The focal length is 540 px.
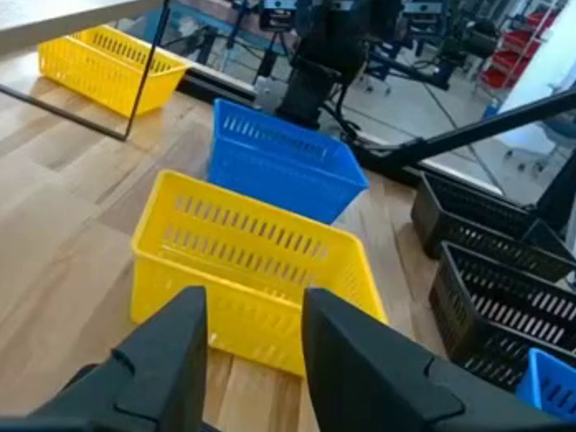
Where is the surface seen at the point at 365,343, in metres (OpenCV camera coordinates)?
(0.011, 0.019, 0.080)

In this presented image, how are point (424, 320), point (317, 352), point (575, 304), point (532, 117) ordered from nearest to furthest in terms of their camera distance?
point (317, 352) → point (424, 320) → point (575, 304) → point (532, 117)

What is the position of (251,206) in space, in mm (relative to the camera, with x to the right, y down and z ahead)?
(-27, -6, 384)

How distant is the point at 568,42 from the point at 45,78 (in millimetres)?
3303

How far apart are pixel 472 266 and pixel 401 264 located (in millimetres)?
64

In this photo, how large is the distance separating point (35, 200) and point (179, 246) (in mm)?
113

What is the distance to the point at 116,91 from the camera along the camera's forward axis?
574 mm

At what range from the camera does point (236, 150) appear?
49.0 cm

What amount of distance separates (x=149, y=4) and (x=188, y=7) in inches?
61.65

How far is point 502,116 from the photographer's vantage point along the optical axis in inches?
29.27

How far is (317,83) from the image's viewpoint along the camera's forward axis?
0.733 meters

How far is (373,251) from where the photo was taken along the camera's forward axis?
1.792 feet

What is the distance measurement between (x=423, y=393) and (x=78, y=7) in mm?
306

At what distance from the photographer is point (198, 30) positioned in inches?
83.44

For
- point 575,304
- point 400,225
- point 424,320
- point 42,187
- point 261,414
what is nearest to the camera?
point 261,414

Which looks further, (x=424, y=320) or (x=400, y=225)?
(x=400, y=225)

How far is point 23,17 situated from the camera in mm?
244

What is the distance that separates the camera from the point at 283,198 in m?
0.508

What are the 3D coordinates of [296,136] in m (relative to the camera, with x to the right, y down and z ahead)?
(0.007, -0.088, 0.599)

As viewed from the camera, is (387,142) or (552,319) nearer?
(552,319)

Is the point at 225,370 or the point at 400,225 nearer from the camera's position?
the point at 225,370

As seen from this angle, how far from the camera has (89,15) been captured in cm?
30.9

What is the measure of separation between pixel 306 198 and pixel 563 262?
0.289 metres
